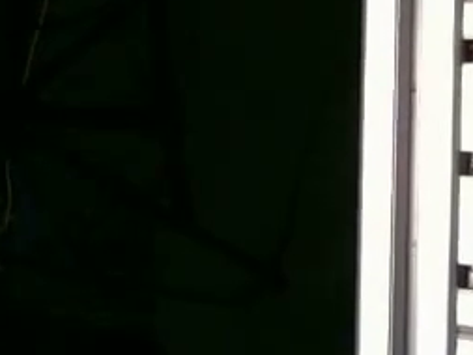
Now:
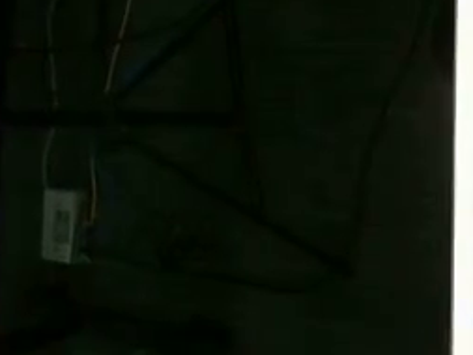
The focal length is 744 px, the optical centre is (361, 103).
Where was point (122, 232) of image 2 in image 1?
[38, 238]
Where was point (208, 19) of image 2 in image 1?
[133, 10]
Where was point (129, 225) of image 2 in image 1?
[46, 230]
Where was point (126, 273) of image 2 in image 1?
[42, 283]
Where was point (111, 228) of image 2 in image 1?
[26, 234]
